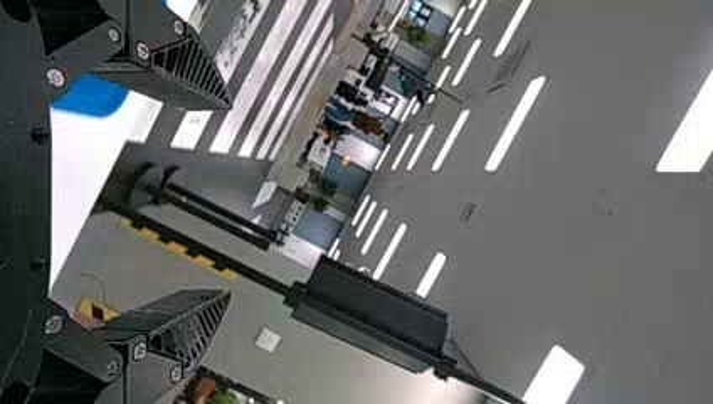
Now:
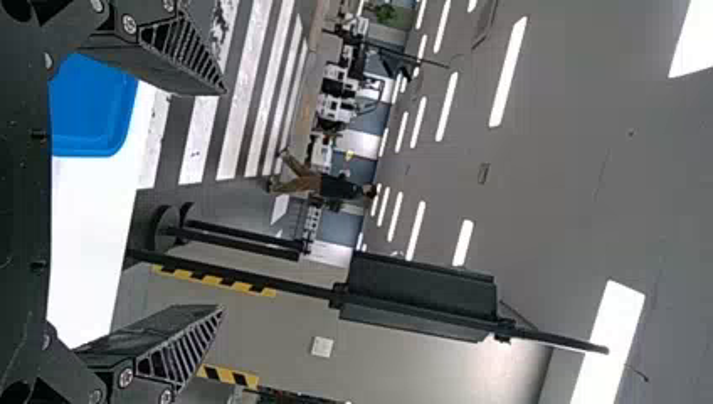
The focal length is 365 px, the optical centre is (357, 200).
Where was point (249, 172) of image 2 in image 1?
[244, 152]
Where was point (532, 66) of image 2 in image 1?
[538, 124]
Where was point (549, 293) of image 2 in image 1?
[498, 343]
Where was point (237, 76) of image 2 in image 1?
[257, 56]
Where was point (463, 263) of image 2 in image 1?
[426, 294]
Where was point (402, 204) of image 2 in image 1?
[384, 221]
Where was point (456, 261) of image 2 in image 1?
[419, 291]
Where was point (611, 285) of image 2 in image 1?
[556, 350]
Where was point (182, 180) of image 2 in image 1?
[175, 143]
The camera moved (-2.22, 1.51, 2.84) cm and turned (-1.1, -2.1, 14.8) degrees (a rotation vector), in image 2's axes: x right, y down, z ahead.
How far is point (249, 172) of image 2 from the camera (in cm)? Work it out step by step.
Same point in image 1: (244, 152)
Lens distortion: small
With the camera's turn undone = (244, 152) rotated by (1.1, 2.1, -14.8) degrees = (249, 174)
Disparity in y = 174 - 172 = 2 px, too small to triangulate
Estimated depth ≈ 422.3 cm
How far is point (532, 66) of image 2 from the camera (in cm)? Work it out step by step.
Same point in image 1: (538, 124)
Lens distortion: small
With the camera's turn undone = (538, 124) rotated by (1.1, 2.1, -14.8) degrees = (529, 69)
Disparity in x = 529 - 532 = -3 px, too small to triangulate
Estimated depth ≈ 372.7 cm
